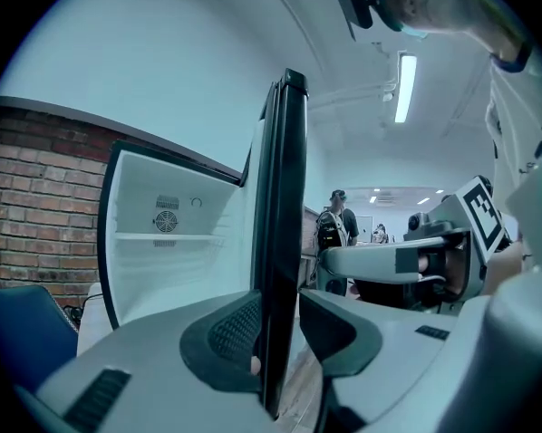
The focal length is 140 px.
how far away is the spot at (310, 194) from the camera in this shot
[centimetres] Number only.
214
If you measured straight from the spot at (378, 117) to the spot at (171, 284) with a ruler, what would you get (centimetres)? Number only.
322
Which is the far one, the spot at (213, 237) or the spot at (334, 154)?
spot at (334, 154)
what depth is the spot at (339, 118) at
[centimetres] Number only.
199
What's the distance from my viewpoint to the spot at (158, 242) (centimetres)? Number only.
44
In this picture, how far from the camera is the spot at (378, 117) (centimetres)? Number only.
165
